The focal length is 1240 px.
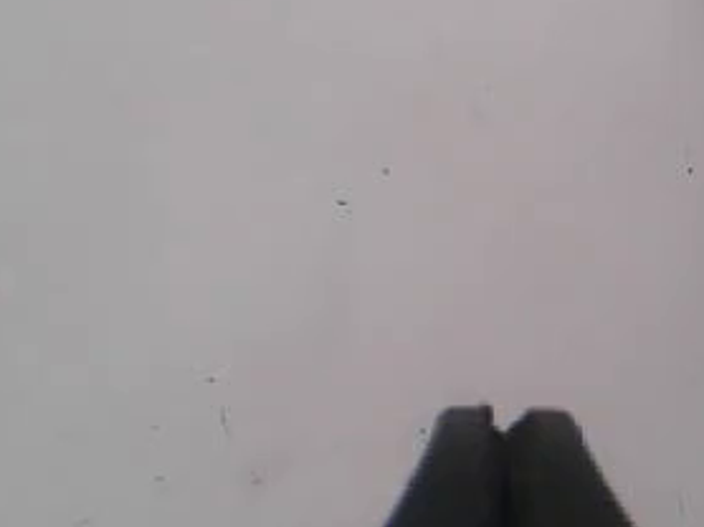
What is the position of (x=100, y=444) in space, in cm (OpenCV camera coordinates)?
(-5.4, 3.9, 28.4)

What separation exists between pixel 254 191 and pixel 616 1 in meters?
0.13

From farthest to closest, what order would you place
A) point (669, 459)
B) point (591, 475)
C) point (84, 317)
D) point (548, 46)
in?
point (548, 46), point (84, 317), point (669, 459), point (591, 475)

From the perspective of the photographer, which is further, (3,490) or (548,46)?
(548,46)

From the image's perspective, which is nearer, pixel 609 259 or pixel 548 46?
pixel 609 259

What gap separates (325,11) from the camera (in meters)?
0.38

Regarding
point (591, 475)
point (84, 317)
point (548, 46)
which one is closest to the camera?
point (591, 475)

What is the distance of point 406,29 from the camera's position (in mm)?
371

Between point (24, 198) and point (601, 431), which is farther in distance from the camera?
point (24, 198)

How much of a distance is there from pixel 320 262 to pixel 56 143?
9.2 centimetres

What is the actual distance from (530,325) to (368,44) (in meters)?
0.12

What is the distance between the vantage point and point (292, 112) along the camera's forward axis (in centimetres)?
35.2

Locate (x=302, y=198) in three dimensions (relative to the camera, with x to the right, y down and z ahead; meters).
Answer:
(-0.013, -0.017, 0.328)

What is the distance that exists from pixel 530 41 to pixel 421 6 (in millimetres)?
38

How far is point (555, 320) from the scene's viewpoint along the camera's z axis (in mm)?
289

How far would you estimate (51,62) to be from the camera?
1.250 feet

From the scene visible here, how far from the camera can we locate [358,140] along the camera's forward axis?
0.34 m

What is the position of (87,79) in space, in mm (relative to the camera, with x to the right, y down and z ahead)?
(-77, -54, 373)

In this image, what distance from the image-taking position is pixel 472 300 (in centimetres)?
29.7

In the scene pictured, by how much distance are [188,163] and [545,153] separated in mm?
97

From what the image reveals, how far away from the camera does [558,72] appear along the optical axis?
349 mm

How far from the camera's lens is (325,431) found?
10.91 inches

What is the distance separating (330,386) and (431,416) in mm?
25
